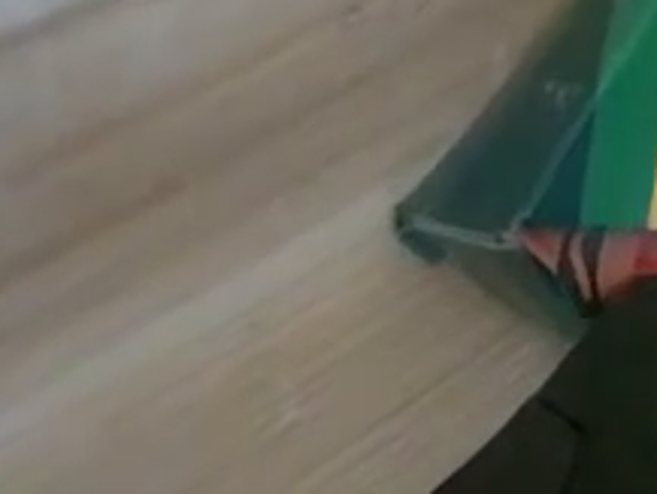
- Guess how far the spot at pixel (71,213) is from the lens.
- 108mm
- Guess how far the spot at pixel (570,116) is from the lens.
- 104mm
- Guess how far the spot at pixel (440,474) is from the lens.
- 123mm
- Guess how far the spot at pixel (89,177) is from the lens.
- 108mm
- Guess how far the spot at pixel (643,465) is from the lens.
- 64mm
- Guess how far the spot at pixel (328,195) is from the lens.
- 115mm
- Is the spot at pixel (622,7) nearer than 200mm to the camera or not? (yes/no)
- Yes
